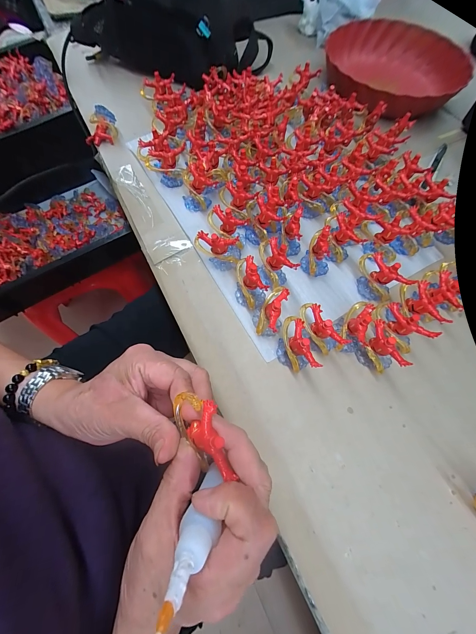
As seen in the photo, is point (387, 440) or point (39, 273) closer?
point (387, 440)

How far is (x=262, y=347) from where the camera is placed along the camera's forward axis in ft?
0.931

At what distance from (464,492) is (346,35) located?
0.746 m

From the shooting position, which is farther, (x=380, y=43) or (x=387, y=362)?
(x=380, y=43)

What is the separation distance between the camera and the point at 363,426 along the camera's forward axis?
255mm

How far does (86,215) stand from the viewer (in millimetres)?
654

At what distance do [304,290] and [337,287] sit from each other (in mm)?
39

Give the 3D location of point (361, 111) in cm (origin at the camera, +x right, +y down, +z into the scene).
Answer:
(19.5, -32.3, 40.7)

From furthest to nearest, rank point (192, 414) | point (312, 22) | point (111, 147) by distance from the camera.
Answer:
point (312, 22) > point (111, 147) > point (192, 414)

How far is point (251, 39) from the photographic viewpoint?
436mm

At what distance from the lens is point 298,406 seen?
264 mm

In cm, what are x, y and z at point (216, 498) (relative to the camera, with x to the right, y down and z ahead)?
(-1.2, 9.7, 13.8)

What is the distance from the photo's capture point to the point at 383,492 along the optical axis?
0.232m

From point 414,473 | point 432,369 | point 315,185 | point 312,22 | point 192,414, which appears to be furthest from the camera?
point 312,22

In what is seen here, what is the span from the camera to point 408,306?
277mm

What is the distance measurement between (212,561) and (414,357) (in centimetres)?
27.2

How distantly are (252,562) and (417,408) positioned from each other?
226mm

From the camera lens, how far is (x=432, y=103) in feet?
1.375

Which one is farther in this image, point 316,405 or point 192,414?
point 316,405

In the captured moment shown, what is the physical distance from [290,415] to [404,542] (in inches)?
5.35

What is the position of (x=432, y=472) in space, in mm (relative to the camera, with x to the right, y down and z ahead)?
(180, 145, 238)

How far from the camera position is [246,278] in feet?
0.897

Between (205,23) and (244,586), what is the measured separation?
24.90 inches
